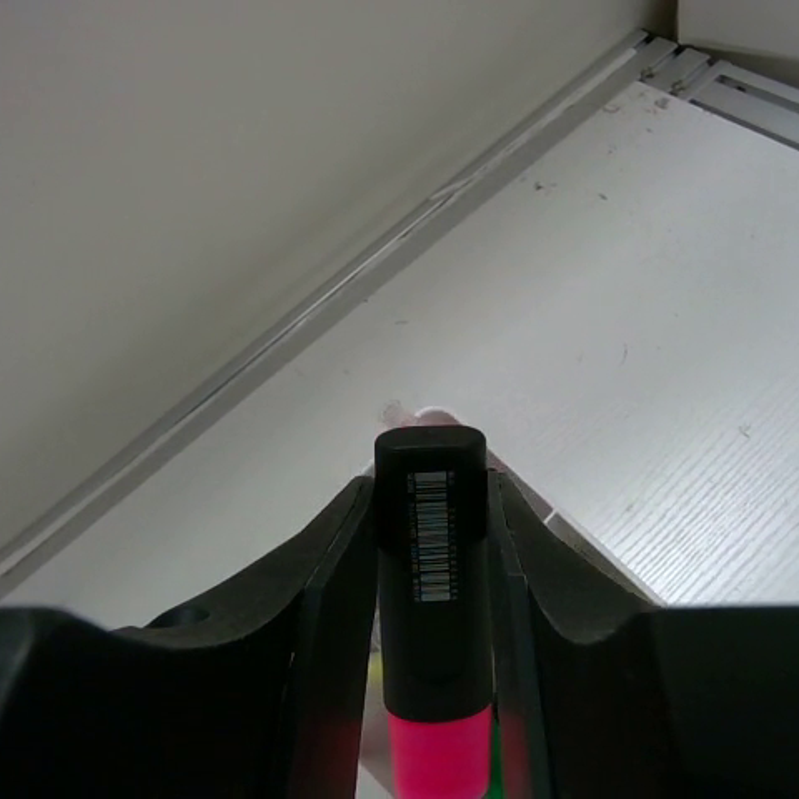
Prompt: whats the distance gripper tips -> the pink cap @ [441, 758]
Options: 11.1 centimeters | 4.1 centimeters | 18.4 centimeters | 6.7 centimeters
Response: 6.7 centimeters

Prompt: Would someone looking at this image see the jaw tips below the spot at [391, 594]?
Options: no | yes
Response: no

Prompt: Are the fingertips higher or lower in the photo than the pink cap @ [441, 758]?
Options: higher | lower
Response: higher

